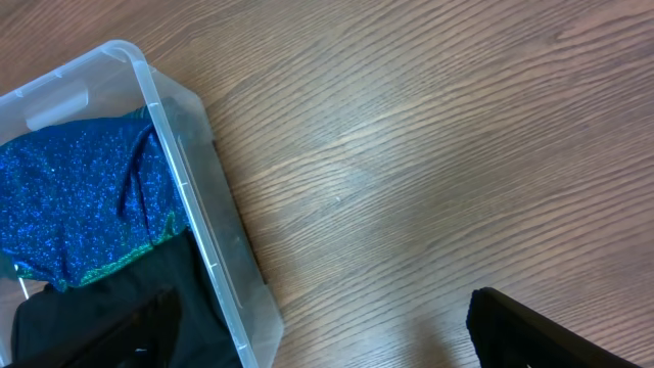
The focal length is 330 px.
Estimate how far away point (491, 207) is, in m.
0.390
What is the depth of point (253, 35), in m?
0.428
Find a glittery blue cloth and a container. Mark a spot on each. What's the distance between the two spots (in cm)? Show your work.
Glittery blue cloth: pixel (92, 209), depth: about 34.0 cm
Container: pixel (107, 83), depth: about 36.3 cm
Gap in the image plane: about 13.7 cm
Depth gap = 36.3 - 34.0 = 2.3 cm
Total distance = sqrt(gap in the image plane^2 + depth gap^2) = sqrt(13.7^2 + 2.3^2) = 13.9 cm
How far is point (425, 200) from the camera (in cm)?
40.2
